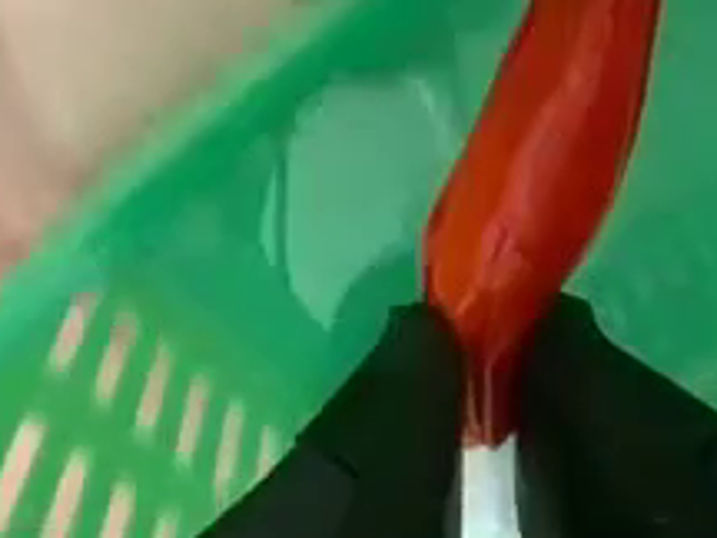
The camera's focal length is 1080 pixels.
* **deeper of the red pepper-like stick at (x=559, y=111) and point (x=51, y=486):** point (x=51, y=486)
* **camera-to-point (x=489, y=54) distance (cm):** 13.6
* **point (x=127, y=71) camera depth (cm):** 13.6
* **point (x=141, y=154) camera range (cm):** 14.1
